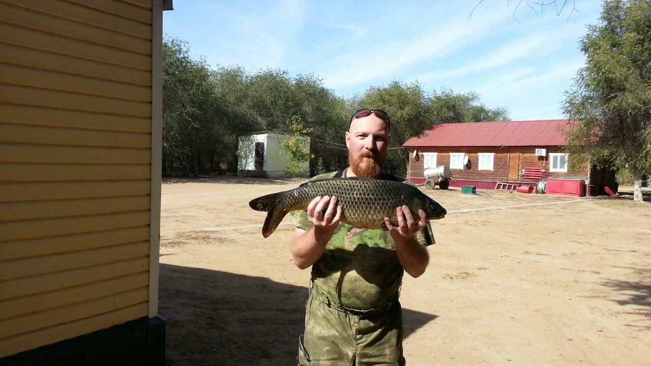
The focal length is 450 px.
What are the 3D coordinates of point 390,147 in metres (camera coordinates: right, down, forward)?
(6.96, -3.82, 47.56)

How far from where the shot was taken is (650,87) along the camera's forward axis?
25.0 metres

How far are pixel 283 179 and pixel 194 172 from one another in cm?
840

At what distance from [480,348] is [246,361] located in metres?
2.91

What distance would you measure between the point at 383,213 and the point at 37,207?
3060mm

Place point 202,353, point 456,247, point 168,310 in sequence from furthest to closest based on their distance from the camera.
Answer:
point 456,247 > point 168,310 > point 202,353

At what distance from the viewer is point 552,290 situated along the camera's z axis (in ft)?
26.8

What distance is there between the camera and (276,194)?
251 centimetres

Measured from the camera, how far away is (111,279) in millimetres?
4320

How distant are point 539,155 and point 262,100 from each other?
25350mm

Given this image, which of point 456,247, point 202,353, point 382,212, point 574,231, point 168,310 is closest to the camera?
point 382,212

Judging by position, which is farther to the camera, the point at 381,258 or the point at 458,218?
the point at 458,218

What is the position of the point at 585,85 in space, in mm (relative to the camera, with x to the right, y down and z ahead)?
(15938, -5979, 27422)

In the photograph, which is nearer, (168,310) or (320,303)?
(320,303)

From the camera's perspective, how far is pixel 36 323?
148 inches

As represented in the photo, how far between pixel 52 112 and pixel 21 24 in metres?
0.72

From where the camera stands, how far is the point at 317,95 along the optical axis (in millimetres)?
45844

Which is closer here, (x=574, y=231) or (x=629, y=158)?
(x=574, y=231)

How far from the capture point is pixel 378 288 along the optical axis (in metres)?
2.46

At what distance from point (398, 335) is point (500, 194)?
101 feet

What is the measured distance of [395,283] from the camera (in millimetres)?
2547

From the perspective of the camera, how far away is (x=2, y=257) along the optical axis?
11.5 feet

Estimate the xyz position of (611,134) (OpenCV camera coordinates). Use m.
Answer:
(17.44, -2.96, 27.23)
